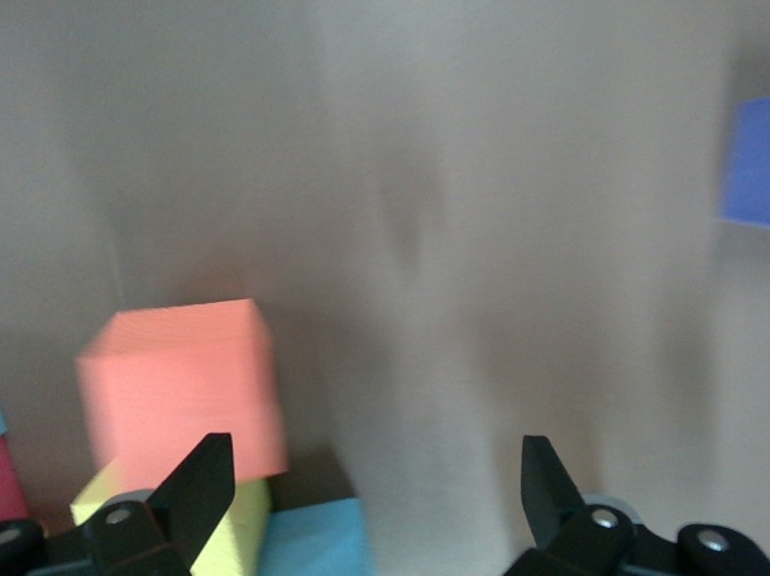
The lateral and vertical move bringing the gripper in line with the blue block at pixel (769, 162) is 181 mm to the right and 111 mm up.
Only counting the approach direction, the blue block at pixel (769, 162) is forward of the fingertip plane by 76 mm.
